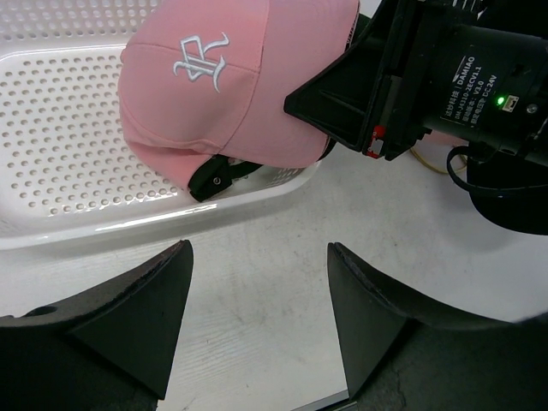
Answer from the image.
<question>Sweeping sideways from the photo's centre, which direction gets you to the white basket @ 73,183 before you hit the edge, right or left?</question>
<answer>left</answer>
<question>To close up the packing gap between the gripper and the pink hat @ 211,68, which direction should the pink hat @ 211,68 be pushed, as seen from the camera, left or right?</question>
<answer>right</answer>
